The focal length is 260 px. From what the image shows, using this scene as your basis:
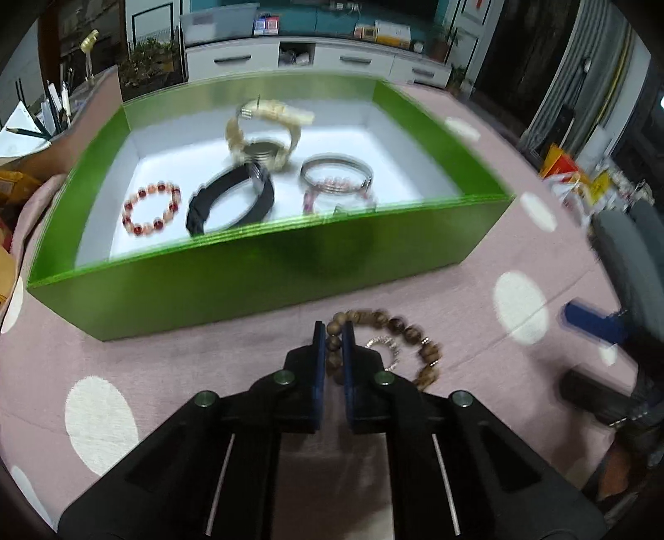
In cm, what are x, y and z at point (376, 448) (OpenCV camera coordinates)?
(2.4, 9.9, 10.9)

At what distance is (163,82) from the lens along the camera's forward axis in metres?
0.96

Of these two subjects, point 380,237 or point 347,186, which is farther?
point 347,186

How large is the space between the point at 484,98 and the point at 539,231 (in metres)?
2.79

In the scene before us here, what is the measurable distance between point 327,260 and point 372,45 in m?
1.95

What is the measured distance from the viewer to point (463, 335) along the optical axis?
15.3 centimetres

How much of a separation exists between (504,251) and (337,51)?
178.7cm

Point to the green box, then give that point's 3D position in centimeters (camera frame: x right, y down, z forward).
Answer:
(266, 266), at (-2.7, 0.1, 10.2)

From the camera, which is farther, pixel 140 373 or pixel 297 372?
pixel 140 373

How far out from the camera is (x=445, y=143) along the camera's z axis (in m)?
0.17

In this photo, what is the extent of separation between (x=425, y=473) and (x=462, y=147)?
0.625 ft

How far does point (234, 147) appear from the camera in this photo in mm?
198

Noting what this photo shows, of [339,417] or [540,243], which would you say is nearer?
[339,417]

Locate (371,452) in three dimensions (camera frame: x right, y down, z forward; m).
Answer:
(0.021, 0.101, 0.108)

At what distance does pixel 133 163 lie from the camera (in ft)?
0.62

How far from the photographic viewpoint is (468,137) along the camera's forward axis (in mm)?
342

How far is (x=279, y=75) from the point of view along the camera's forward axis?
0.642 feet

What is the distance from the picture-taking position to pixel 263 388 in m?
0.07
